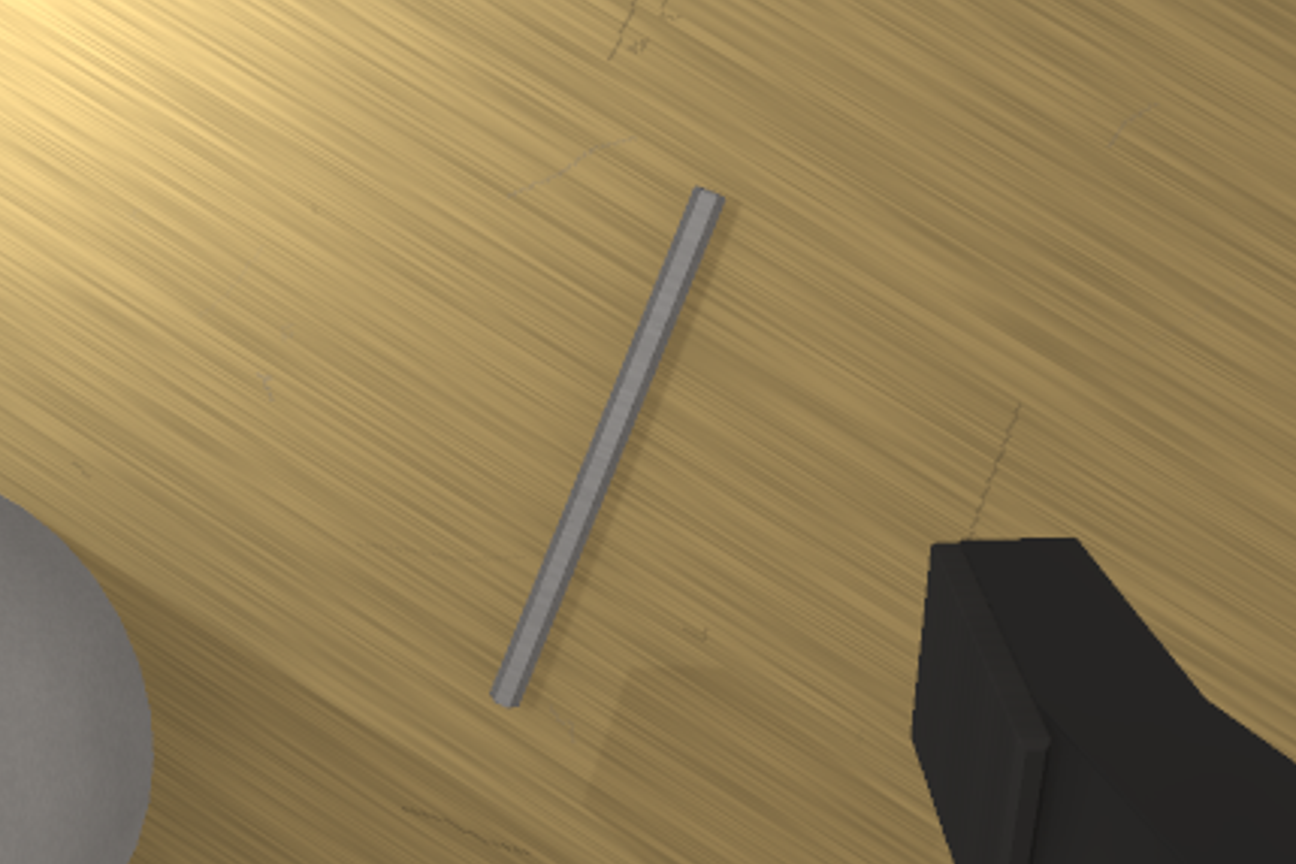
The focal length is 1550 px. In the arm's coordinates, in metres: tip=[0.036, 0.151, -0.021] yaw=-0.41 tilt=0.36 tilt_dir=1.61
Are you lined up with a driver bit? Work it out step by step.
Driver bit: pixel (608, 445)
Spot straight below the gripper: (554, 486)
Offset right in the picture ≈ 0.006 m
Offset up in the picture ≈ 0.006 m
Picture right, in the arm's axes = (cos(yaw), sin(yaw)) = (cos(-0.41), sin(-0.41)) = (0.917, -0.399)
Picture up, in the arm's axes = (-sin(yaw), cos(yaw)) = (0.399, 0.917)
Move = offset right × picture right + offset up × picture up = 0.006 × (0.917, -0.399) + 0.006 × (0.399, 0.917) = (0.008, 0.003) m
Goal = tip + move = (0.036, 0.151) + (0.008, 0.003) = (0.044, 0.154) m
Distance to move = √(0.008² + 0.003²) = 0.009 m
Lined up (within 0.02 m)? 0.009 < 0.02, so yes
